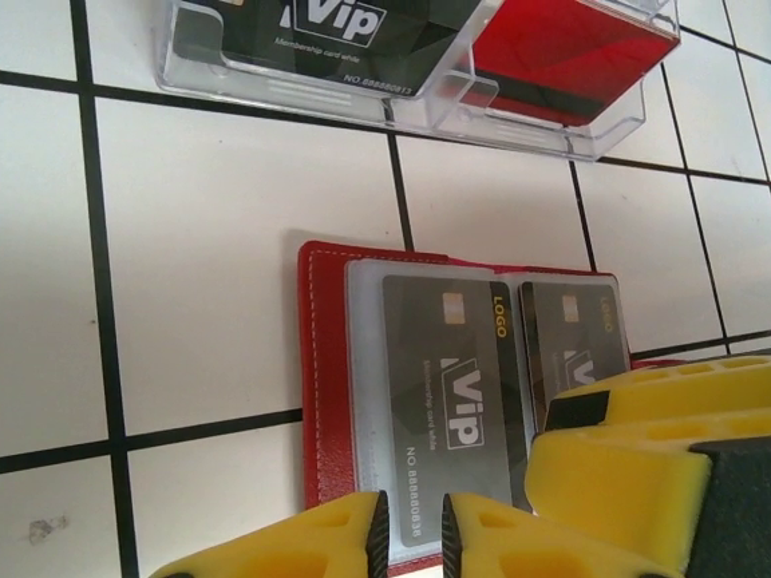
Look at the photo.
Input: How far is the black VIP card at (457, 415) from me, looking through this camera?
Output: 18.0 cm, roughly.
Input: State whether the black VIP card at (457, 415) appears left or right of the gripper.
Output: Pretty sure it's right.
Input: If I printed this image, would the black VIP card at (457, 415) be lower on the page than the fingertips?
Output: No.
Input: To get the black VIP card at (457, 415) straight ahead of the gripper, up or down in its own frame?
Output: Go down.
